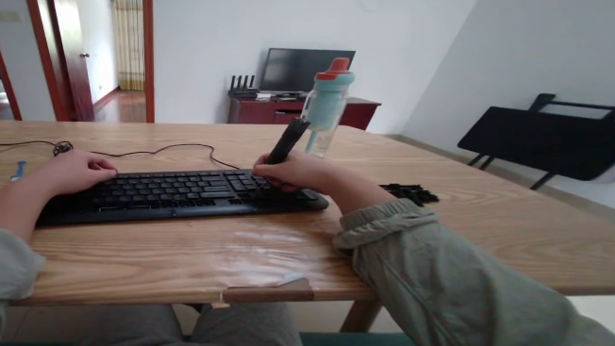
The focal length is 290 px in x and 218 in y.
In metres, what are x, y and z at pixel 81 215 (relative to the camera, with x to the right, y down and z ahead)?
(-0.269, 0.067, 0.290)

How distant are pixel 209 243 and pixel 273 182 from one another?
168mm

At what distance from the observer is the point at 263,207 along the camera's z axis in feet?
1.391

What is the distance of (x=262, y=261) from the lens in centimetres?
31.4

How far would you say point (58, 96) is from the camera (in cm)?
203.4

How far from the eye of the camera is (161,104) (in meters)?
2.351

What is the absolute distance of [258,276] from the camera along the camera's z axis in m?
0.288

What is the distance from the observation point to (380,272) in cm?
31.2

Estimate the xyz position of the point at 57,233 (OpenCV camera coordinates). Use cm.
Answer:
(-27.7, 9.1, 25.6)

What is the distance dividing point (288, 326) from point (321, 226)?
0.289m

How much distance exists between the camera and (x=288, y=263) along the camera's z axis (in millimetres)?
326

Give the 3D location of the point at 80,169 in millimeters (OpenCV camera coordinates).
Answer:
(-264, -12, 287)

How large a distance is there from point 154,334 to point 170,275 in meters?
0.272

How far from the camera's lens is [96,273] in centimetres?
22.8

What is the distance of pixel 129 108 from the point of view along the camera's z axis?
483.9 centimetres

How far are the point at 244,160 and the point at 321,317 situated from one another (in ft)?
1.880
